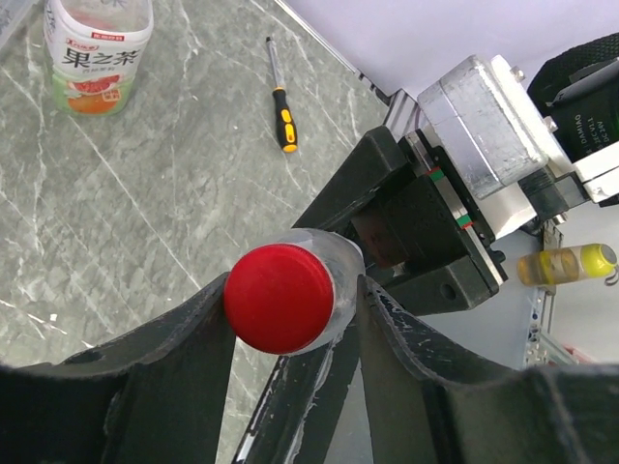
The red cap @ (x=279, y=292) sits 27 millimeters from the gripper's fingertips.
